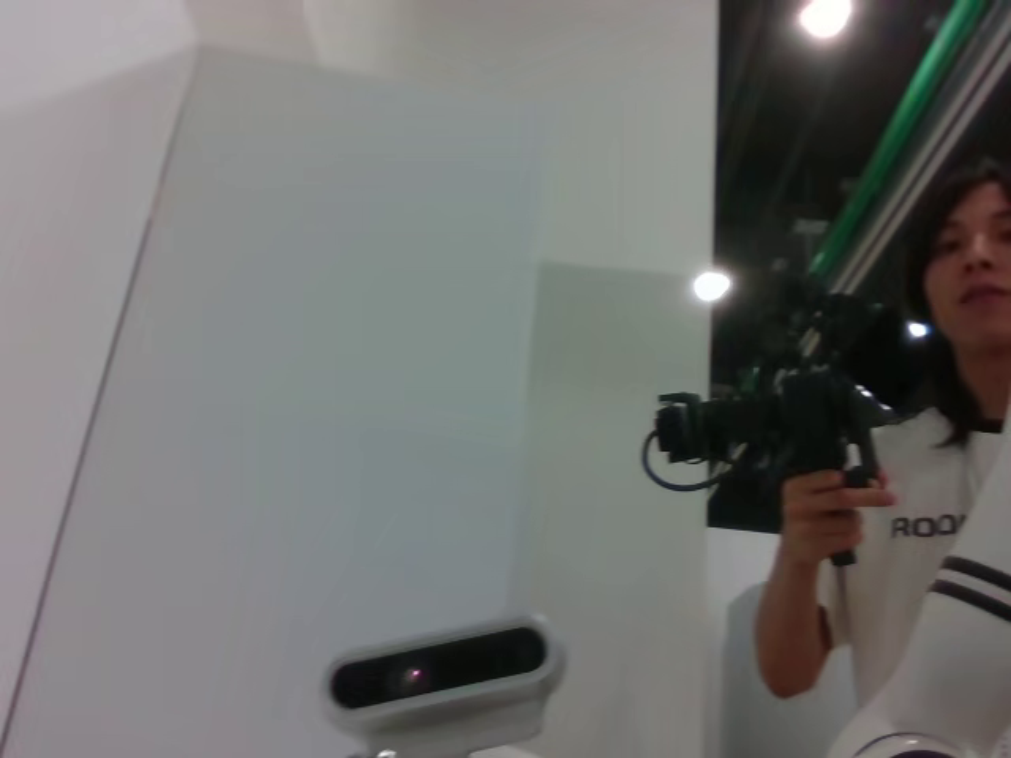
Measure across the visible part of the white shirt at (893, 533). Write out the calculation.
True span ≈ 29.4 cm
Opposite edges: (841, 643), (947, 422)
Apparent span = √((947 − 841)² + (643 − 422)²) = 245 px
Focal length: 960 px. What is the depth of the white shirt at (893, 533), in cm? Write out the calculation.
Depth = focal length × true span ÷ apparent span = 960 × 29.4 ÷ 245 = 115.2 cm
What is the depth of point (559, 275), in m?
2.086
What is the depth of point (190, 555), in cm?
83.8
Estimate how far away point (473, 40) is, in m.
2.244
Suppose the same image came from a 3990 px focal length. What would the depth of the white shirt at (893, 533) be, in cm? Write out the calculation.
Depth = focal length × true span ÷ apparent span = 3990 × 29.4 ÷ 245 = 478.8 cm
